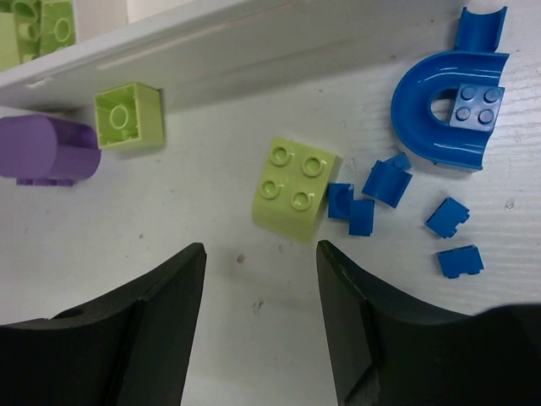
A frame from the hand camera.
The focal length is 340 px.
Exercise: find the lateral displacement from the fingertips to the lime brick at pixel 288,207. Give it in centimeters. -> 1.3 right
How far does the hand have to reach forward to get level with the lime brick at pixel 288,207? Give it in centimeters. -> 1.7
